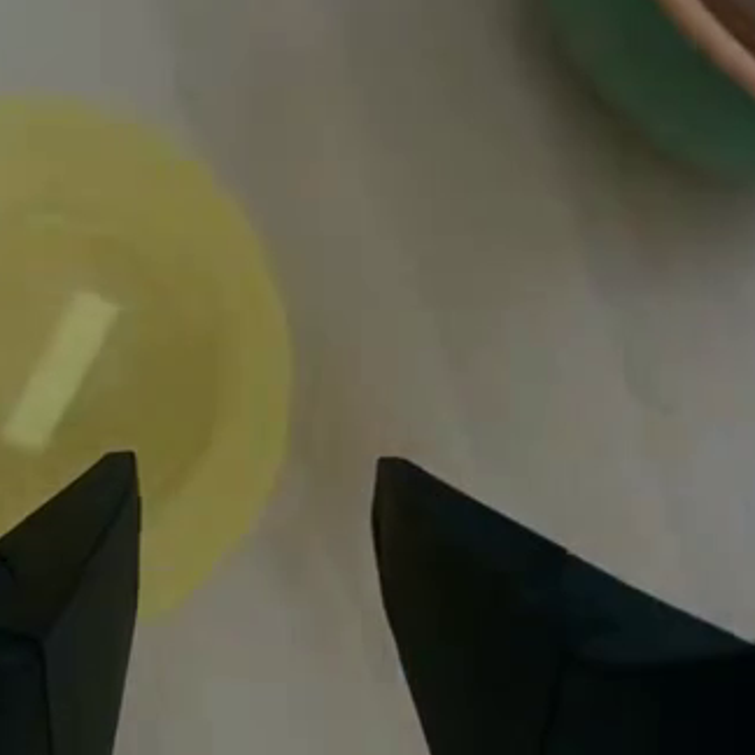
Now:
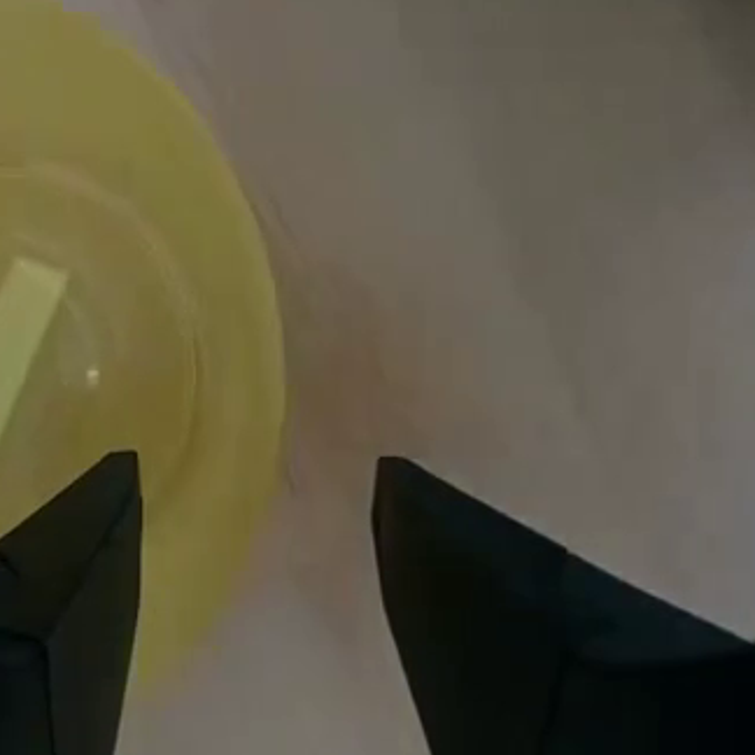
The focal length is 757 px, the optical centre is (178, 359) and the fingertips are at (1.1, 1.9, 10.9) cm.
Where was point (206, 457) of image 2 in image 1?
[217, 451]
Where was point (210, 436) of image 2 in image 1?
[221, 437]
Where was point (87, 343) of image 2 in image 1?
[133, 359]
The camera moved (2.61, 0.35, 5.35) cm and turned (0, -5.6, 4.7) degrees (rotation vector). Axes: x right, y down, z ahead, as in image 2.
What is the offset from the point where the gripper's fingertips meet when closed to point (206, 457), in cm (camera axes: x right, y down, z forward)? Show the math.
Same point in image 1: (217, 451)
Lens distortion: small
Without the rotation = (217, 451) rotated by (0, 5.6, -4.7) degrees = (299, 445)
Shift in x = 299 - 206 = 93 px
Pixels from centre = 299 - 178 = 121 px
Depth = (focal length * move right - pixels from centre * move ahead) / shift = (757 * 2.61 - 121 * 5.35) / 93 = (1975.77 - 647.35) / 93 = 1328.42 / 93 = 14.3 cm
Right of the camera = (x - centre x) * depth / focal length = (206 - 178) * 14.3 / 757 = 0.5 cm
Down from the camera = (y - centre y) * depth / focal length = (457 - 359) * 14.3 / 757 = 1.9 cm
From the fingertips = (right, down, depth) - fingertips = (0.5, 1.9, 14.3) - (1.1, 1.9, 10.9) = (-0.6, 0.0, 3.4) cm
Would closing now pinch that exact spot? no
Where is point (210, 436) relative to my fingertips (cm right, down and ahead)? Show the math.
Same point in image 1: (221, 437)
Lens distortion: small
Without the rotation = (221, 437) rotated by (0, 5.6, -4.7) degrees = (302, 431)
Shift in x = 302 - 210 = 92 px
Pixels from centre = 302 - 178 = 124 px
Depth = (focal length * move right - pixels from centre * move ahead) / shift = (757 * 2.61 - 124 * 5.35) / 92 = (1975.77 - 663.4) / 92 = 1312.37 / 92 = 14.3 cm
Right of the camera = (x - centre x) * depth / focal length = (210 - 178) * 14.3 / 757 = 0.6 cm
Down from the camera = (y - centre y) * depth / focal length = (436 - 359) * 14.3 / 757 = 1.5 cm
From the fingertips = (right, down, depth) - fingertips = (0.6, 1.5, 14.3) - (1.1, 1.9, 10.9) = (-0.5, -0.4, 3.4) cm
Would closing now pinch that exact spot? no
